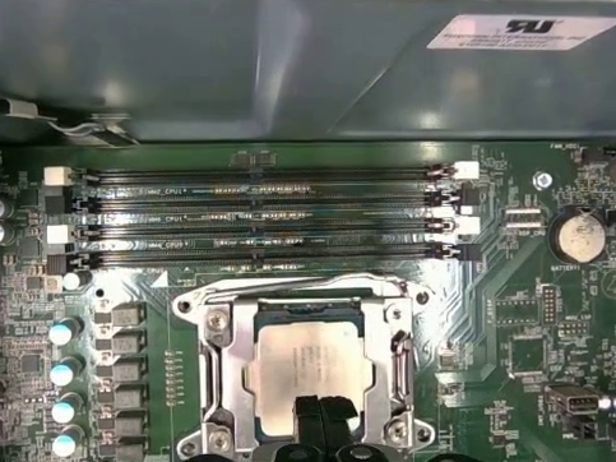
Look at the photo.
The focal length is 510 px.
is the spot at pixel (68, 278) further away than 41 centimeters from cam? no
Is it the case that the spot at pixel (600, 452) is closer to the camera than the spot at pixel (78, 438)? no
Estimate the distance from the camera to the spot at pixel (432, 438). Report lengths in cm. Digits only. 20.7
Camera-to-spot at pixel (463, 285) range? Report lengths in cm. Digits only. 20.8
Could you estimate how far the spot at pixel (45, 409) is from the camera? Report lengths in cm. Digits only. 18.8
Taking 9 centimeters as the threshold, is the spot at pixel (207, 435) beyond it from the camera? yes
